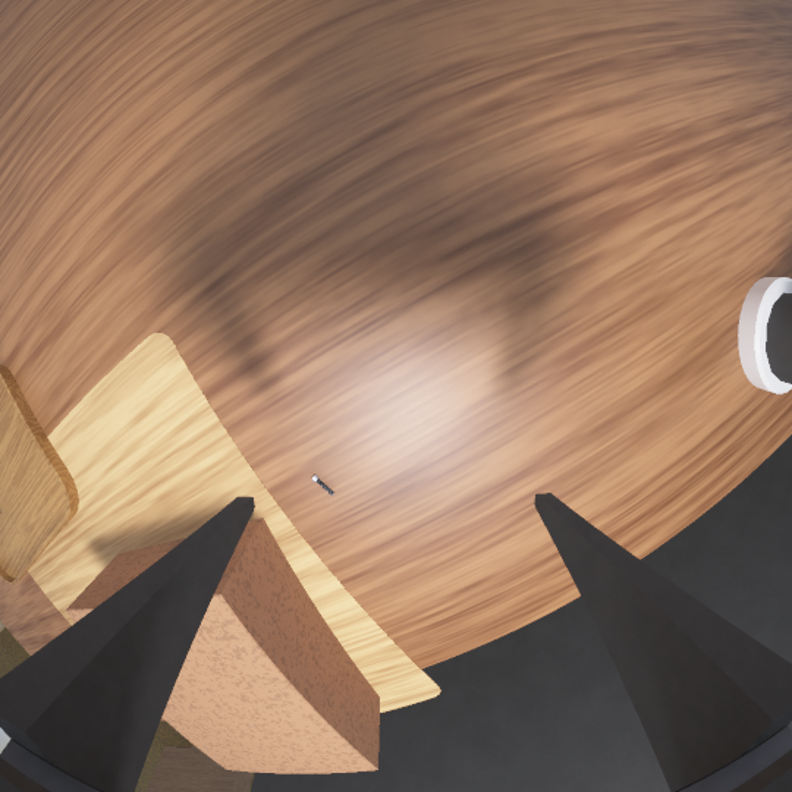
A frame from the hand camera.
Q: How far do I shift left or right to line up with the box at (261, 669)?
(A) left by 3.0 inches
(B) right by 3.0 inches
A: A
Q: My fingers vs the bolt at (317, 480): how far apart, left to right?
(A) left by 1.8 inches
(B) right by 1.8 inches
A: A
Q: lateral delta fingertips to the tray at (9, 475)
(A) left by 13.9 inches
(B) right by 13.9 inches
A: A
Q: How far do the fingertips need to slide left or right to match up with the surface at (99, 247)?
(A) right by 7.7 inches
(B) left by 7.7 inches
A: B
Q: In the wrist camera image, what side-to-side and up-down translation aligns the tool tip with the surface at (354, 236)?
(A) left by 0.8 inches and down by 4.4 inches
(B) right by 0.8 inches and down by 4.4 inches
(C) right by 0.8 inches and up by 4.4 inches
(D) left by 0.8 inches and up by 4.4 inches
A: D
Q: Estimate the left/right move needed to align the gripper with the surface at (55, 119).
(A) right by 10.4 inches
(B) left by 10.4 inches
A: B
Q: how far is the surface at (55, 119) off the gripper line vertically in the hand cam
(A) down by 9.6 inches
(B) up by 9.6 inches
A: B
Q: Would a 1 inch advance of the TCP along its approach vector fall short of the tray at (9, 475)?
(A) No
(B) Yes
A: B
